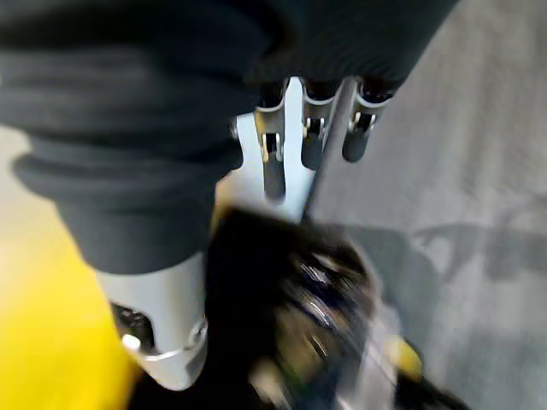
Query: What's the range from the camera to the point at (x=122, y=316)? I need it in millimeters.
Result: roughly 71 millimeters
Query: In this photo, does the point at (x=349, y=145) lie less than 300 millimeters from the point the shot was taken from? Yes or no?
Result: yes
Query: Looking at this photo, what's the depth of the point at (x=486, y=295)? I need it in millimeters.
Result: roughly 479 millimeters
